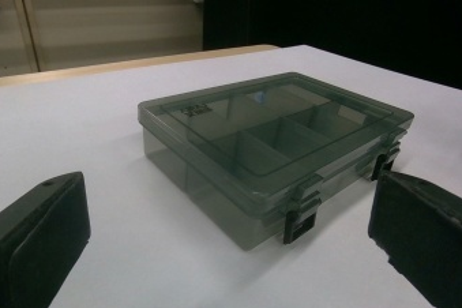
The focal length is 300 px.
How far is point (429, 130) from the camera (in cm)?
34.7
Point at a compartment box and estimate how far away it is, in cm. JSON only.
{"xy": [262, 143], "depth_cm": 20.6}
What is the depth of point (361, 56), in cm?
100.8
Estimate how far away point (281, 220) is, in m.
0.185
